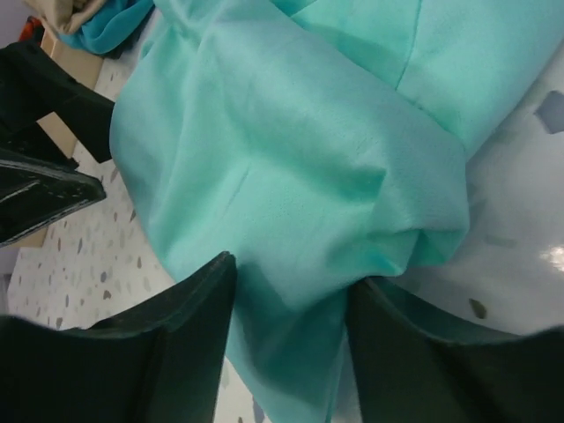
1. How far should the end effector advance along its axis to be level with the shirt at pixel 291,159?
A. 26 millimetres B. 13 millimetres
A. 26 millimetres
2. Is the gripper lined up with the shirt at pixel 291,159 to within 46 millimetres?
A. No B. Yes
B. Yes
